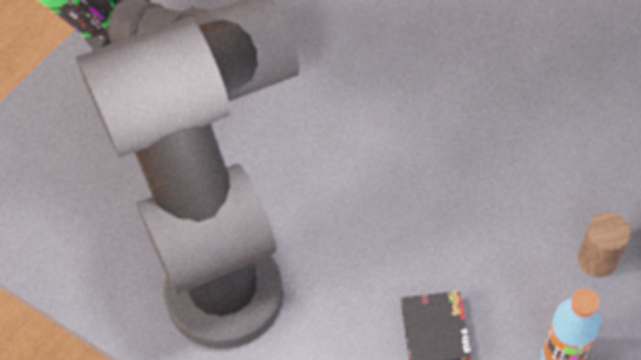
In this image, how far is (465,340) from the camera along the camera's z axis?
131.6 centimetres

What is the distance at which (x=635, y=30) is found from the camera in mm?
1578

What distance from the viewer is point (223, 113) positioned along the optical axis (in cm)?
114.0

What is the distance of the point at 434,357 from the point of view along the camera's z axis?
1308 mm

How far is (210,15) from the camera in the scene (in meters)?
1.315
